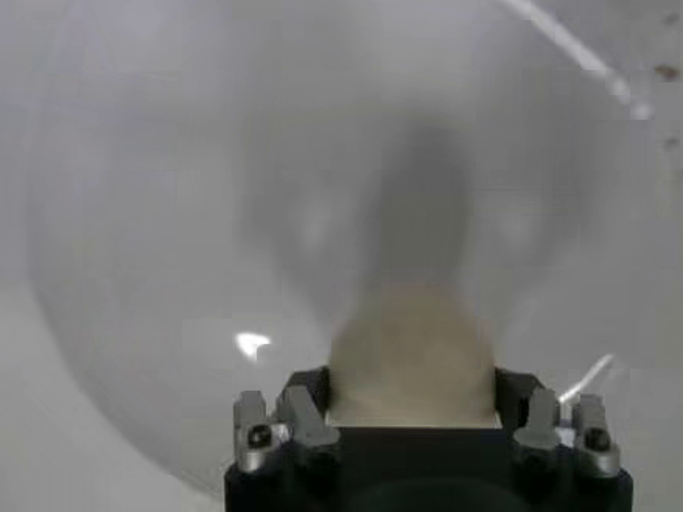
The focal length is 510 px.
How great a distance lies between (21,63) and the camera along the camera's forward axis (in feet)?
0.884

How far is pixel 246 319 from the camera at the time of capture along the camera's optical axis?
27.3 cm

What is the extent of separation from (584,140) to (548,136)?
0.064ft

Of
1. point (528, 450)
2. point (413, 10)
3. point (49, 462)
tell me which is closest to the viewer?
point (528, 450)

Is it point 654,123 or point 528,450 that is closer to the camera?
point 528,450

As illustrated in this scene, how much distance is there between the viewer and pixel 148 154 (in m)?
0.264

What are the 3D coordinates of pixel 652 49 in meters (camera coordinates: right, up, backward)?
(0.168, 0.112, -0.259)

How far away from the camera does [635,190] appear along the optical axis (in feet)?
0.856

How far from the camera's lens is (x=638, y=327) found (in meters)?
0.269

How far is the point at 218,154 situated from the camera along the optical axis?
0.876 ft

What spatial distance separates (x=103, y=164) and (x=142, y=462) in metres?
0.157

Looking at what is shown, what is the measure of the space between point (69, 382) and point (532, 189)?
0.870 ft

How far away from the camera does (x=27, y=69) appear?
0.885 ft

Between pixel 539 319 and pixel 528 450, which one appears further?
pixel 539 319

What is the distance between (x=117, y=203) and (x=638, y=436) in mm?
308

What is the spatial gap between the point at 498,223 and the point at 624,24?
0.125m

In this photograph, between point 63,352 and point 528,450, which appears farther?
point 63,352

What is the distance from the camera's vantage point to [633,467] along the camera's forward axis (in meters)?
0.275

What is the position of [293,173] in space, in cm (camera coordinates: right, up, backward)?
(-2.4, 4.3, -26.8)

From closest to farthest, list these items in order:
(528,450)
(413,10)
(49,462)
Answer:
(528,450)
(413,10)
(49,462)

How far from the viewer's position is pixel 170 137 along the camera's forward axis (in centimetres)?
26.4

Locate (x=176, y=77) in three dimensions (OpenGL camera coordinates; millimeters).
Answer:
(-81, 88, -260)

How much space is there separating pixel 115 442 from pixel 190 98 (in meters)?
0.184
